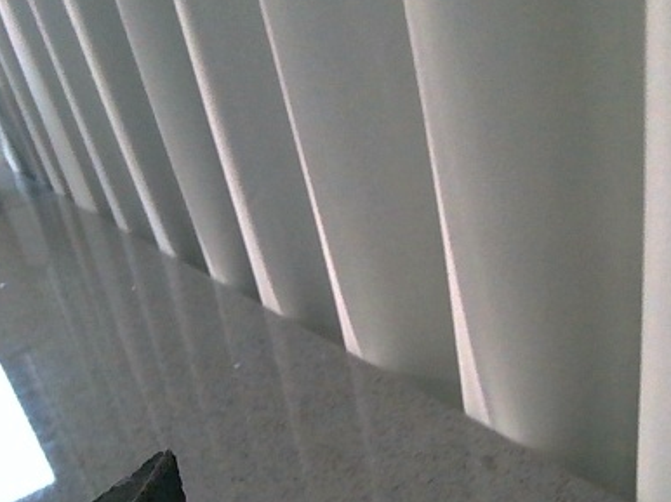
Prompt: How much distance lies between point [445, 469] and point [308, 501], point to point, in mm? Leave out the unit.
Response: 90

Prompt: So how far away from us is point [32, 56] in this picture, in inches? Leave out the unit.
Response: 42.1

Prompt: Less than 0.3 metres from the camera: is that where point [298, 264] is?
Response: no

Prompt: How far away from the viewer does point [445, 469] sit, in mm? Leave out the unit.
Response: 429

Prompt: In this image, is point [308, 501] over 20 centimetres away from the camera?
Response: yes

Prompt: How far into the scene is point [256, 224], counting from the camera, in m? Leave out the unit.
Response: 0.658

